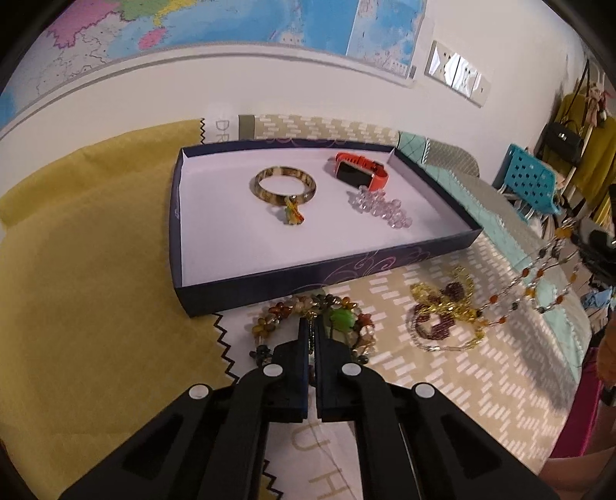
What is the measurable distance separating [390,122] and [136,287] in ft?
1.537

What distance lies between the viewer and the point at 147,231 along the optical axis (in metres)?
0.167

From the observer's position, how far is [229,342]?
0.125 meters

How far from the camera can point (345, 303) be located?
0.492ft

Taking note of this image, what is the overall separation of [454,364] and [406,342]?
0.045 metres

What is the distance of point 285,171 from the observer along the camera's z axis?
0.791 feet

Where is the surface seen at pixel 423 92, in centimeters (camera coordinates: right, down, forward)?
(22.9, -34.6, 33.4)

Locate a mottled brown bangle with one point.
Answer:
[285,183]

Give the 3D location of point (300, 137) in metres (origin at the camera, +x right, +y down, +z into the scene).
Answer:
(-0.012, -0.193, 0.316)

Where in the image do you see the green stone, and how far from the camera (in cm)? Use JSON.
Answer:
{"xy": [342, 320], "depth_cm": 14.0}

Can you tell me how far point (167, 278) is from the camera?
0.143 metres

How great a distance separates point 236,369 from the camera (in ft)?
0.380

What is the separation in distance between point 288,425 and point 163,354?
0.080 meters

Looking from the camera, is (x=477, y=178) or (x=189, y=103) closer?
(x=189, y=103)

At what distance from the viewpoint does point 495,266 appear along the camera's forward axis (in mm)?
225

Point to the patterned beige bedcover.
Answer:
(443, 384)

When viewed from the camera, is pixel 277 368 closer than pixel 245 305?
Yes

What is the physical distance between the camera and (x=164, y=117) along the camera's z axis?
230mm

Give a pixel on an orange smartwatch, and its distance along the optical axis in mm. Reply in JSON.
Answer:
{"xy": [359, 171], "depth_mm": 242}

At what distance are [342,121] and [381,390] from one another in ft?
1.252

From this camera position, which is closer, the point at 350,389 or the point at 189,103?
the point at 350,389

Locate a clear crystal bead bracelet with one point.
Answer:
[380, 207]

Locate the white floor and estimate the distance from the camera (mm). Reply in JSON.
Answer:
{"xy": [282, 244], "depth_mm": 180}
